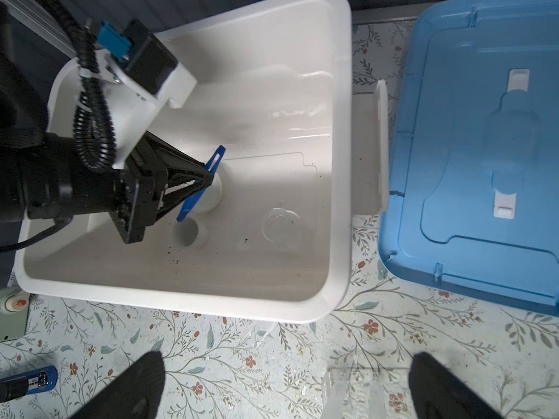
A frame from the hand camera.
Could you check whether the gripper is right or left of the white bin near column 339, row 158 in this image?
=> left
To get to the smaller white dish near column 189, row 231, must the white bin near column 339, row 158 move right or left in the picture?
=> left
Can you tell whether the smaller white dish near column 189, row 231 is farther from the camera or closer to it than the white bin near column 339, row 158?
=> farther
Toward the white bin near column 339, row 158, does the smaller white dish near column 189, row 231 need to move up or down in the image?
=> up
